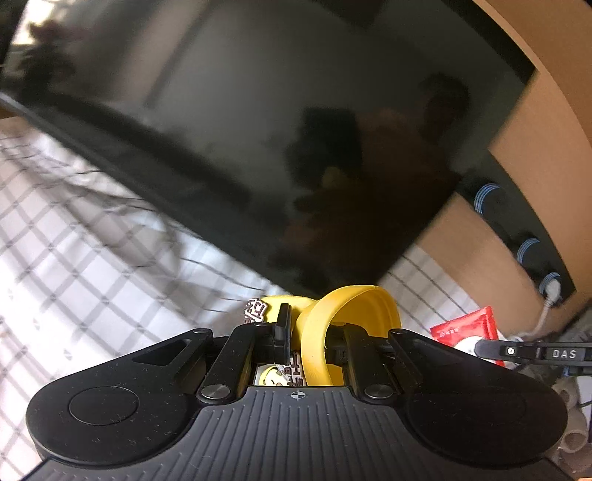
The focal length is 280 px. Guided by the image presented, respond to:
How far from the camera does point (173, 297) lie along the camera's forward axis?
0.909ft

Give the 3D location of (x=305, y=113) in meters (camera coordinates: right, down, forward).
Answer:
(0.008, -0.130, 0.257)

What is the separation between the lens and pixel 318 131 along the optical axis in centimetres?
26.4

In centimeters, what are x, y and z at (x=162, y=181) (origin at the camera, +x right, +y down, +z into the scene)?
(-16.5, -7.4, 30.4)

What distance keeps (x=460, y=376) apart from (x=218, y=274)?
35.2 cm

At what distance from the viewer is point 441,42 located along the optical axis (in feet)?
0.677

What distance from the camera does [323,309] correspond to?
0.346 feet

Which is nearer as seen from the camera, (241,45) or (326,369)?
(326,369)

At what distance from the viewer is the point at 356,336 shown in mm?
92

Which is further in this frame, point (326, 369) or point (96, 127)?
point (96, 127)

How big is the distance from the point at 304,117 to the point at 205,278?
0.796 feet

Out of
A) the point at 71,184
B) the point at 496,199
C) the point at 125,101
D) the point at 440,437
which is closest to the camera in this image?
the point at 440,437

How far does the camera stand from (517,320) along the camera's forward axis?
0.492 m

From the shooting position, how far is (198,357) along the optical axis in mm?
75

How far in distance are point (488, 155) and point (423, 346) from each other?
419 millimetres

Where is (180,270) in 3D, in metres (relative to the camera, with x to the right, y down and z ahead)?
(-0.157, 0.038, 0.348)

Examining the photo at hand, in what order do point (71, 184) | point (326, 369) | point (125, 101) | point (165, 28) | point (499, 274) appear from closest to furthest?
1. point (326, 369)
2. point (165, 28)
3. point (125, 101)
4. point (71, 184)
5. point (499, 274)

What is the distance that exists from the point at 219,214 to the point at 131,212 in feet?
0.481

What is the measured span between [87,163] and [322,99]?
341mm

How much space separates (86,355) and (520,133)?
66.8cm

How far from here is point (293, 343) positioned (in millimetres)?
102

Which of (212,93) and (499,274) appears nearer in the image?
(212,93)

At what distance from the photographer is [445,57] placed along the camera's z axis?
21.4cm
